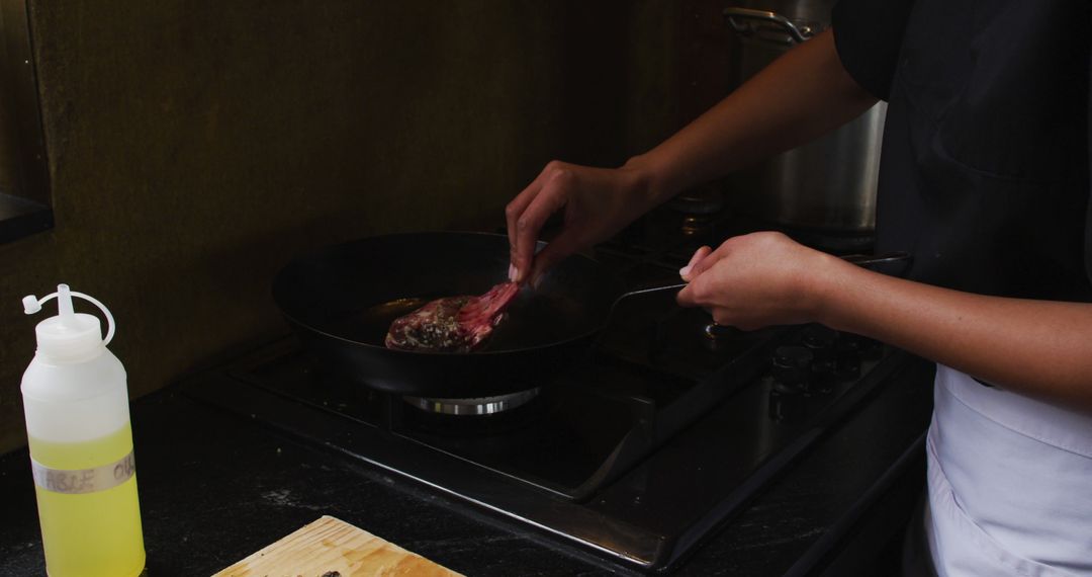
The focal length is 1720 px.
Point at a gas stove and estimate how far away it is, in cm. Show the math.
Location: (592, 416)
Opposite edges: (182, 389), (887, 373)
Span in the image = √((887 - 182)² + (389 - 373)²) = 705 px
True span ≈ 55.3 cm
Distance from the camera = focal length · true span / span in the image = 1720 · 55.3 / 705 = 134.9 cm
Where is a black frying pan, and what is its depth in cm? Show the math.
Location: (421, 275)
Opposite edges: (276, 302), (604, 321)
Span in the image = √((604 - 276)² + (321 - 302)²) = 329 px
True span ≈ 28.1 cm
Distance from the camera = focal length · true span / span in the image = 1720 · 28.1 / 329 = 146.9 cm
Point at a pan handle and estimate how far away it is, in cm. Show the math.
Location: (679, 286)
Opposite edges: (608, 313), (909, 253)
Span in the image = √((909 - 608)² + (313 - 253)²) = 307 px
True span ≈ 22.4 cm
Distance from the camera = focal length · true span / span in the image = 1720 · 22.4 / 307 = 125.5 cm
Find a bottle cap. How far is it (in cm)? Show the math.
Location: (69, 328)
Opposite edges: (23, 300), (104, 349)
Span in the image = √((104 - 23)² + (349 - 300)²) = 95 px
True span ≈ 6.0 cm
Distance from the camera = focal length · true span / span in the image = 1720 · 6.0 / 95 = 108.6 cm
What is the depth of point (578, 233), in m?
1.448
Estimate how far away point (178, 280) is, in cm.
140.7
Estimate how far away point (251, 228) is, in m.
1.461
